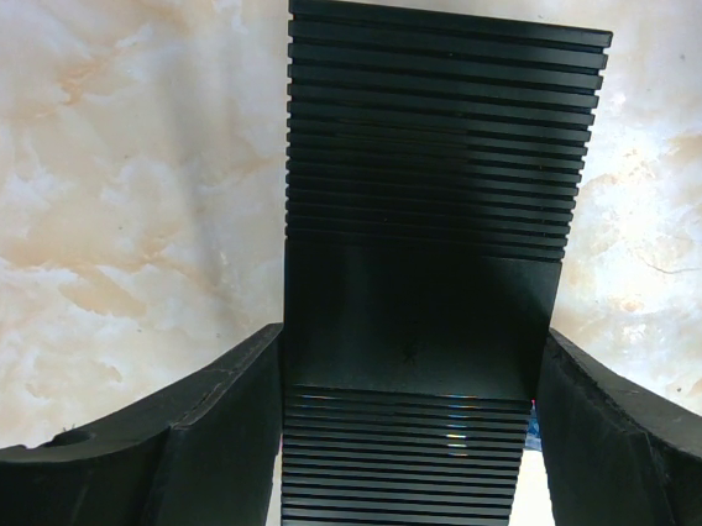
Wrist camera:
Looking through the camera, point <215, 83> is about 17.4 cm away.
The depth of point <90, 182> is 18.7 cm.
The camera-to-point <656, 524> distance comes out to 6.7 cm.
